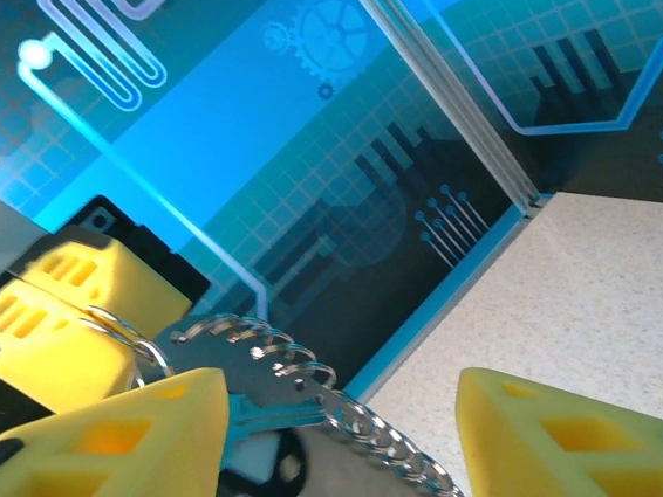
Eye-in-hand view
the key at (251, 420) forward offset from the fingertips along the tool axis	2.0 centimeters
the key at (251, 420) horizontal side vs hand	Left
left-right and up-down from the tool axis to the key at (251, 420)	2.4 centimeters to the left, 3.3 centimeters down
